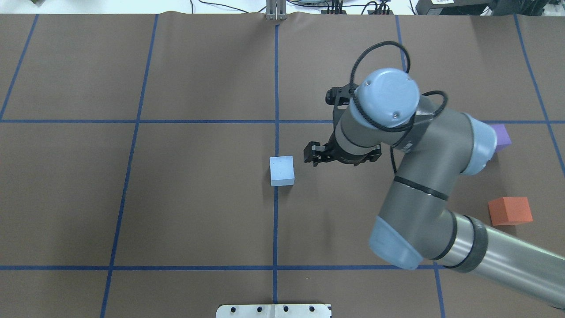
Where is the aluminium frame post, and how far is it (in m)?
(276, 9), 0.991 m
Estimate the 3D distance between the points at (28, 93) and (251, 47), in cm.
67.9
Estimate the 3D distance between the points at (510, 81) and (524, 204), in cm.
42.1
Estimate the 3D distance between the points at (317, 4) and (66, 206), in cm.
106.9
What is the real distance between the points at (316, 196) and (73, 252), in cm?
62.0
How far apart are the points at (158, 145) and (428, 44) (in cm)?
89.8
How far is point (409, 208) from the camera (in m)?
0.404
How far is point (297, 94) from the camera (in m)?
0.934
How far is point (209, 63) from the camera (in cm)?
97.4
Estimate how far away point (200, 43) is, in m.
0.995
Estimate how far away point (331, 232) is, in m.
0.790
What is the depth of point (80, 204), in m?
0.800
